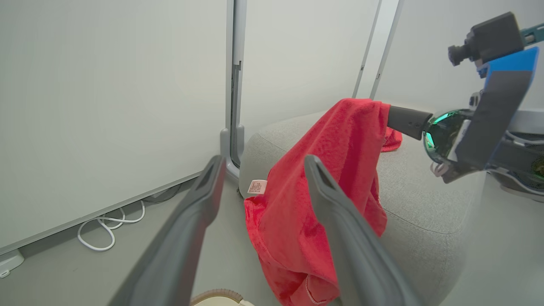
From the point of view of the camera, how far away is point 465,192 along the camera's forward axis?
0.42 meters

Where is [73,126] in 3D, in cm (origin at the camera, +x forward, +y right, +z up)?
(49.5, -49.0, 5.0)

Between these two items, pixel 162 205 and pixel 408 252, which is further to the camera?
pixel 162 205

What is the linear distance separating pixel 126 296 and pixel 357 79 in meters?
1.66

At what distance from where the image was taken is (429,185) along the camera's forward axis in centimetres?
40.7

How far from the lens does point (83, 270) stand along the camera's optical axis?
526 millimetres

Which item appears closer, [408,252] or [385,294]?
[385,294]

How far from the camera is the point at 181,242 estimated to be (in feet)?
0.21

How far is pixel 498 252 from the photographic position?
68.9 cm

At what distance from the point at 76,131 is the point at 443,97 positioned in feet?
5.27

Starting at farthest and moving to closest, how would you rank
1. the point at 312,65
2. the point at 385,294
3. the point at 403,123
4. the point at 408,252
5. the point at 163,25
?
the point at 312,65 → the point at 163,25 → the point at 408,252 → the point at 403,123 → the point at 385,294

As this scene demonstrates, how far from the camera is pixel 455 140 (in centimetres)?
15.2

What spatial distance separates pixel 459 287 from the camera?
0.57 meters

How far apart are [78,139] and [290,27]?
824mm

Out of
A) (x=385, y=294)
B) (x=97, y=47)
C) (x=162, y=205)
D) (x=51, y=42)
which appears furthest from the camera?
(x=162, y=205)

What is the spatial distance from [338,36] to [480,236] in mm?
1108

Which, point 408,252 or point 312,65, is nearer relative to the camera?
point 408,252

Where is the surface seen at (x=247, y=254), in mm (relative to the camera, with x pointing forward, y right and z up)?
(624, -73, -331)

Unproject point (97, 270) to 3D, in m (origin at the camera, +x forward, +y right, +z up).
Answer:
(0.532, -0.469, -0.335)

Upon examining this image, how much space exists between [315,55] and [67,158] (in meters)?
1.05

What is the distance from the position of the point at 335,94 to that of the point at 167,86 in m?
1.07

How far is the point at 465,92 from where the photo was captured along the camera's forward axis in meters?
1.05

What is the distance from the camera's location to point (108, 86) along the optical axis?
515mm
